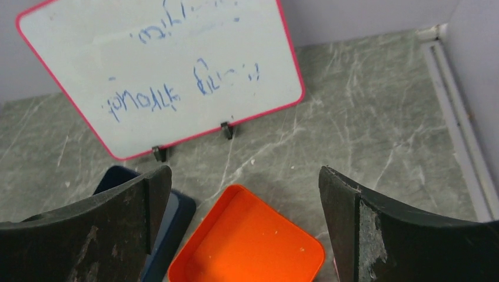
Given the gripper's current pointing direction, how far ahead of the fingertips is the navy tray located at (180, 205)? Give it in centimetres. 11.1 centimetres.
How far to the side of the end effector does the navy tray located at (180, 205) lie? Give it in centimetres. 11.9 centimetres left.
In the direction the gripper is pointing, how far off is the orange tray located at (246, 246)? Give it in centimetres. 5.8 centimetres.
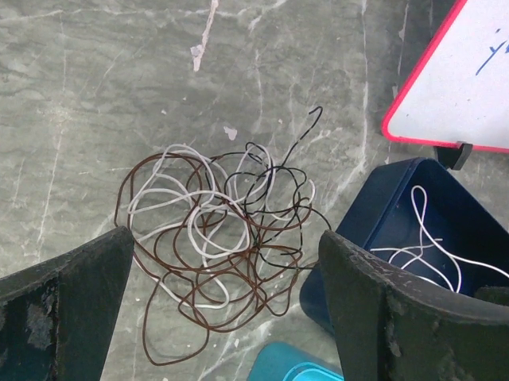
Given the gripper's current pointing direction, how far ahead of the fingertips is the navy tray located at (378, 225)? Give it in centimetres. 8.6 centimetres.
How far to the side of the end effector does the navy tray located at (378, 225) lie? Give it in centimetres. 12.7 centimetres right.
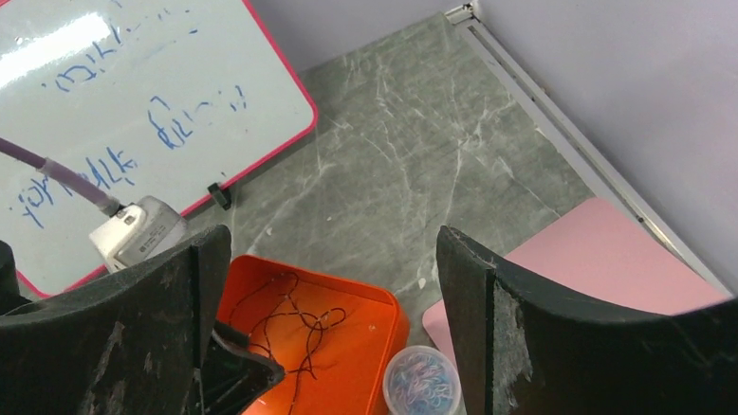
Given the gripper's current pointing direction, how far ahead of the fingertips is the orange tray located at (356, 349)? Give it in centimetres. 5.2 centimetres.
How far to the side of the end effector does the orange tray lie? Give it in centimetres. 1.3 centimetres right.
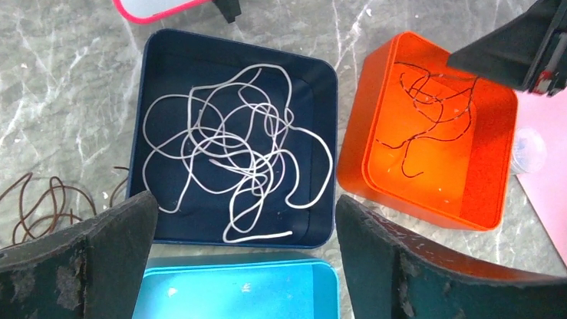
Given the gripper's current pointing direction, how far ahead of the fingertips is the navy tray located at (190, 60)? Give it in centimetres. 21.6 centimetres.
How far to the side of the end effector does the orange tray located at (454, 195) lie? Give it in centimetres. 25.7 centimetres right.
